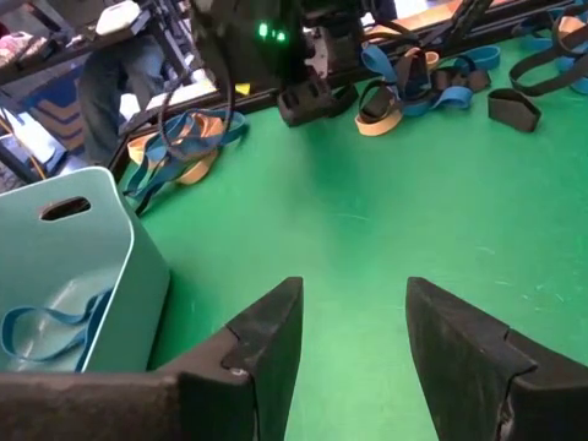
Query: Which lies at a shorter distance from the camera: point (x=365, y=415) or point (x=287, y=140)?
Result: point (x=365, y=415)
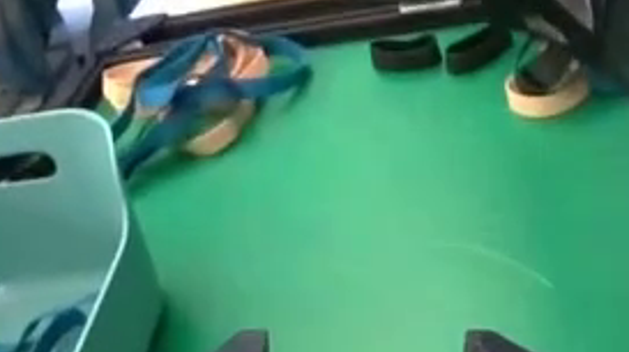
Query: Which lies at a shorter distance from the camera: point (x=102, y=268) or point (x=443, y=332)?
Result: point (x=443, y=332)
